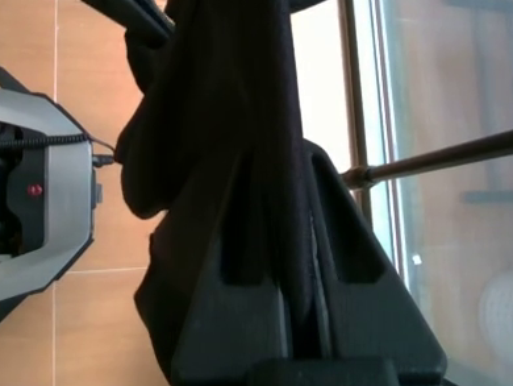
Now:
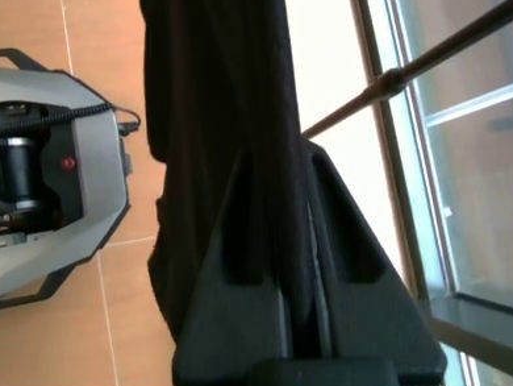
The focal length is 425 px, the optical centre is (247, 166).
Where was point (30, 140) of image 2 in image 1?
[1, 160]
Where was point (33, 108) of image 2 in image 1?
[8, 128]
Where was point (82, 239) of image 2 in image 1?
[38, 269]
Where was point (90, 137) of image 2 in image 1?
[61, 166]
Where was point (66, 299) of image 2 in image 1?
[13, 326]
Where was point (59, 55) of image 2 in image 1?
[44, 74]
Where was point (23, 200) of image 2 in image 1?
out of view
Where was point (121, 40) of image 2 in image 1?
[110, 67]
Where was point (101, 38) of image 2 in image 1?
[91, 63]
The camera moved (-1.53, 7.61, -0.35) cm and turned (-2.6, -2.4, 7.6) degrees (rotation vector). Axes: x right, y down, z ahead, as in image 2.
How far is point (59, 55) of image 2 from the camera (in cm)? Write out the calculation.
Same point in image 1: (44, 74)
Lens distortion: small
With the camera's turn undone = (44, 74) rotated by (2.6, 2.4, -7.6) degrees = (52, 82)
Disparity in y = 82 - 55 = 27 px
Pixels from centre = 82 - 166 = -84 px
Depth = (focal length * move down - pixels from centre * move ahead) / disparity = (425 * 7.61 - (-84) * (-0.35)) / 27 = (3234.25 - 29.4) / 27 = 3204.85 / 27 = 118.7 cm
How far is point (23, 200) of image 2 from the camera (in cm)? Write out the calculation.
Same point in image 1: out of view, so can't triangulate
Depth by eye ≈ 95.3 cm
